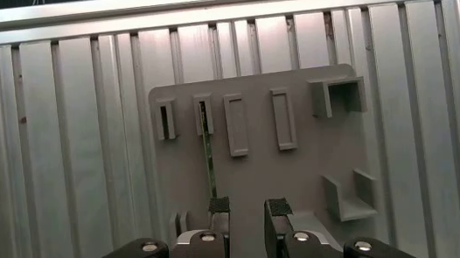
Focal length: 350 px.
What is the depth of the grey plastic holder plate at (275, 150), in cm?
34.8
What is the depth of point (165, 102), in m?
0.318
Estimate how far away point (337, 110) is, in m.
0.348
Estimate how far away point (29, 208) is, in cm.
33.9
